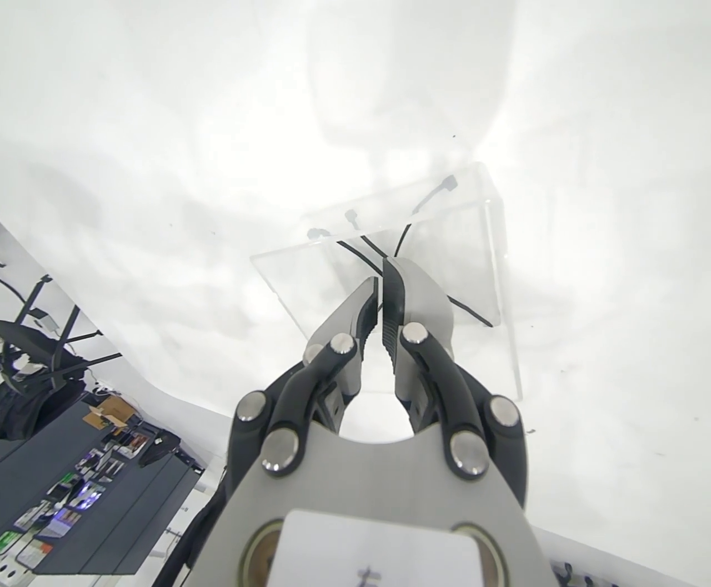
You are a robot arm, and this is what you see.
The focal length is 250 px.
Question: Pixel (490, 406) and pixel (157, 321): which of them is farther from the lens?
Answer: Pixel (157, 321)

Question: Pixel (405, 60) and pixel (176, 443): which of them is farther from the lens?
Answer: Pixel (176, 443)

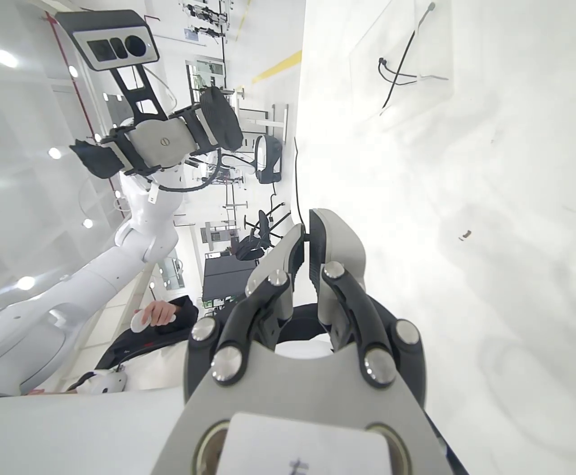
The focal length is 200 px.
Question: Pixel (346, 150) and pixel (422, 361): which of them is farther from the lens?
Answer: Pixel (346, 150)

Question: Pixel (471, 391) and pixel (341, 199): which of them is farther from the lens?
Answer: Pixel (341, 199)

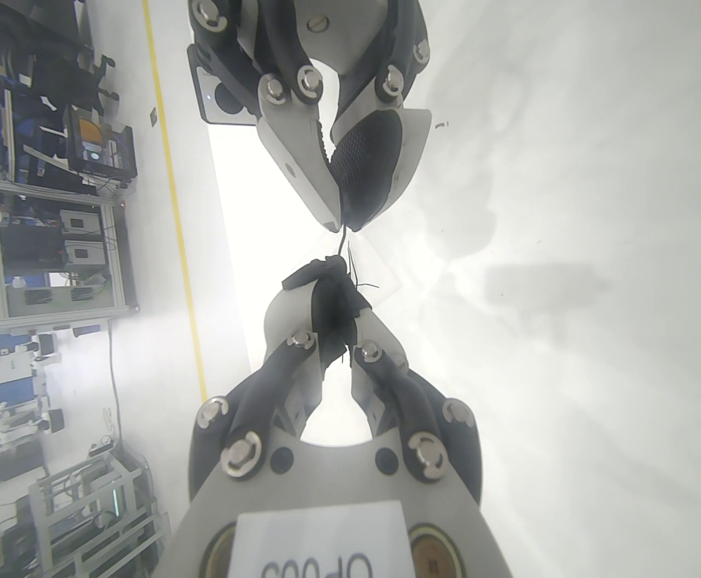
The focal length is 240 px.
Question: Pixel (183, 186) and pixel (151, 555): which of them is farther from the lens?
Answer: Pixel (151, 555)

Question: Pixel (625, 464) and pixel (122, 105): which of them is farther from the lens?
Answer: Pixel (122, 105)

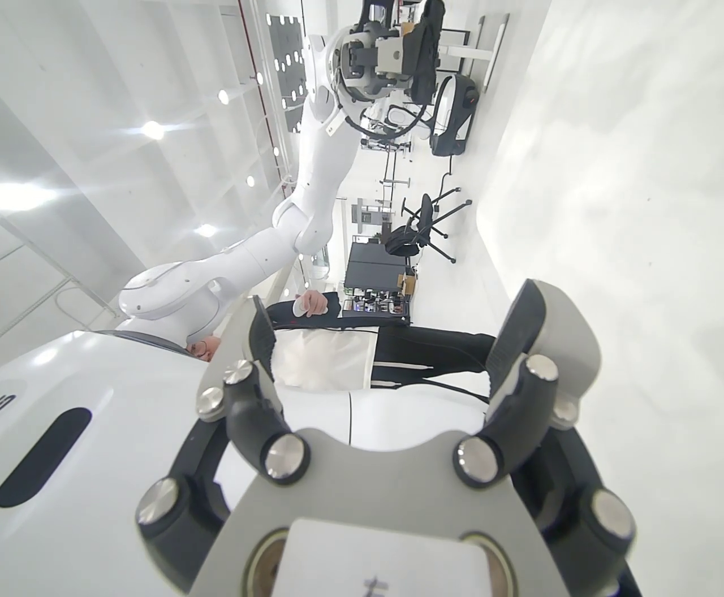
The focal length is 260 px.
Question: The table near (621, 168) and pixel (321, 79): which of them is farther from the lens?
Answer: Pixel (321, 79)

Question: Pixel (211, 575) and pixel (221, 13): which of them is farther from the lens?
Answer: Pixel (221, 13)

